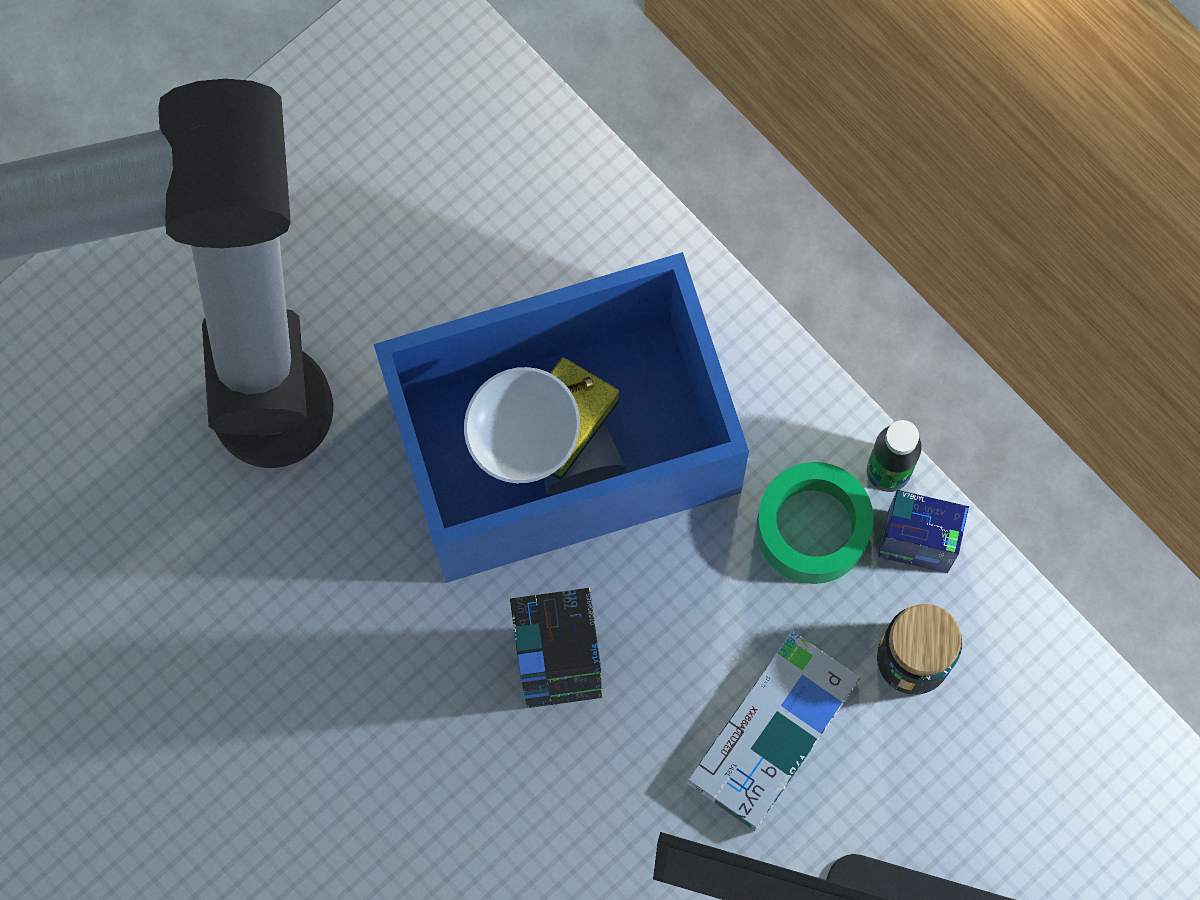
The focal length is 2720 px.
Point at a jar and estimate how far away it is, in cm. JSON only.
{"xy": [919, 649], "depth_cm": 249.8}
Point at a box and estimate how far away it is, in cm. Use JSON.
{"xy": [557, 647], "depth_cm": 241.7}
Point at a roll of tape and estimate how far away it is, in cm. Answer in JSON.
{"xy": [836, 488], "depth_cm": 261.3}
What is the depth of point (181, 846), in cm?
257.1
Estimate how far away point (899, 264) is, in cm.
346.0
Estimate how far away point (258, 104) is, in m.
1.986
